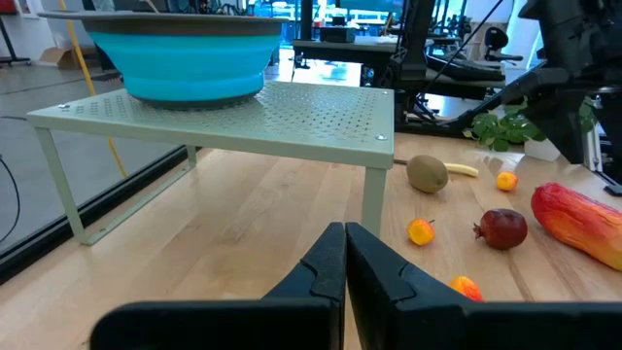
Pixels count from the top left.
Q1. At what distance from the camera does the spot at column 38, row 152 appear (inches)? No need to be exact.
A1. Depth: 102 in.

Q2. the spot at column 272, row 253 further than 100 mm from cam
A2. yep

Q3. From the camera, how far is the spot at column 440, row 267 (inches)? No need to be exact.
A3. The depth is 13 in.

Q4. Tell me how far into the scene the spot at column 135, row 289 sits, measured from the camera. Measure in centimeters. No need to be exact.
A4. Looks like 29 cm.

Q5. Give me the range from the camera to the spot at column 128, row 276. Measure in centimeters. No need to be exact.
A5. That's 31 cm.

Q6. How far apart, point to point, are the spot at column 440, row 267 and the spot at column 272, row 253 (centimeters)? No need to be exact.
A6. They're about 18 cm apart.

